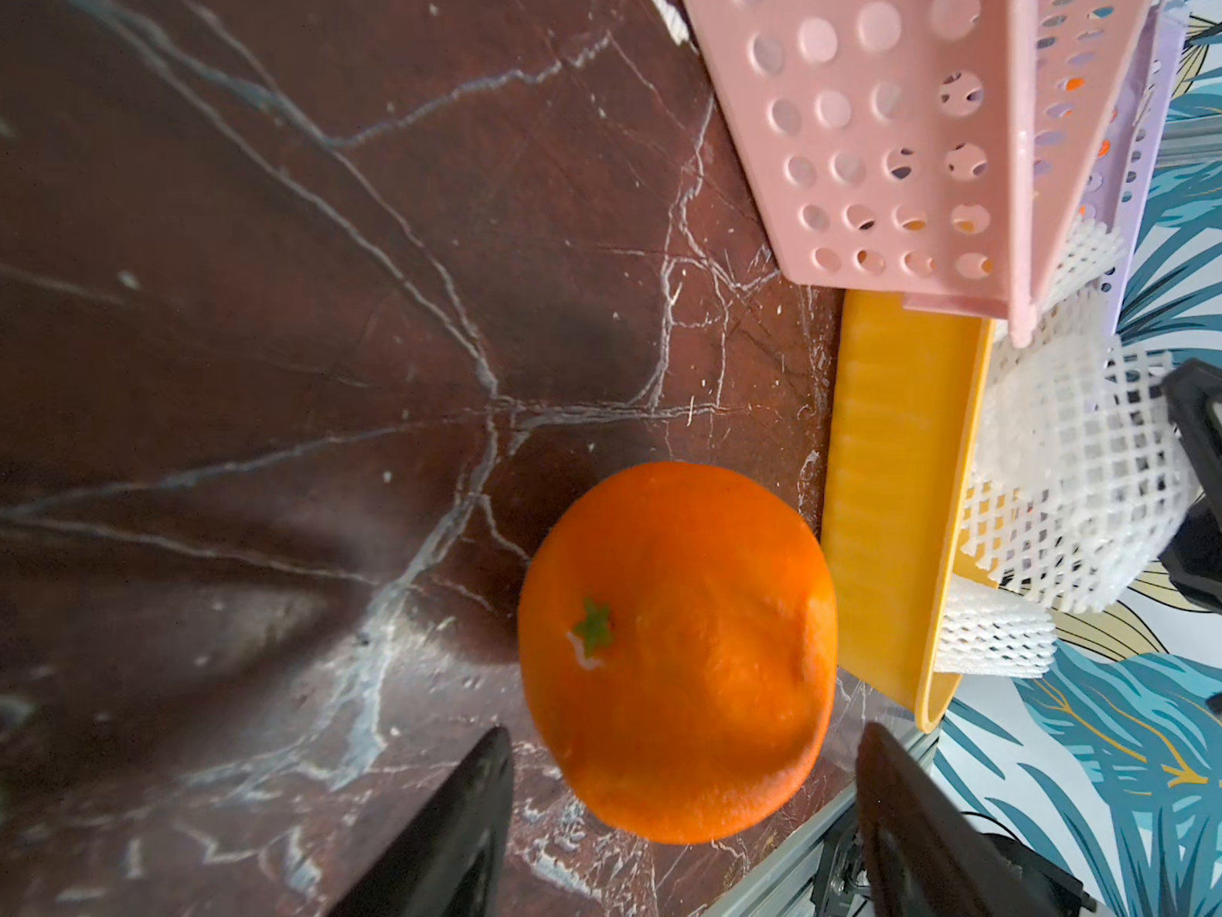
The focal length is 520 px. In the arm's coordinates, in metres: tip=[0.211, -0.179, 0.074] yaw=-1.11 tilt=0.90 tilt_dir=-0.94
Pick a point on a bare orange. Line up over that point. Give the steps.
Bare orange: pixel (675, 647)
Going straight down, the gripper lands at: (684, 745)
Error right in the image ~ 0.002 m
Error up in the image ~ 0.018 m
Image right, in the arm's axes = (cos(yaw), sin(yaw)) = (cos(-1.11), sin(-1.11)) = (0.445, -0.896)
Image up, in the arm's axes = (-sin(yaw), cos(yaw)) = (0.896, 0.445)
Move = error right * image right + error up * image up = 0.002 * (0.445, -0.896) + 0.018 * (0.896, 0.445) = (0.017, 0.006) m
Goal = tip + move = (0.211, -0.179) + (0.017, 0.006) = (0.228, -0.173) m
Distance to move = sqrt(0.017**2 + 0.006**2) = 0.018 m
Lined up to begin with (within 0.02 m)? 0.018 < 0.02, so yes
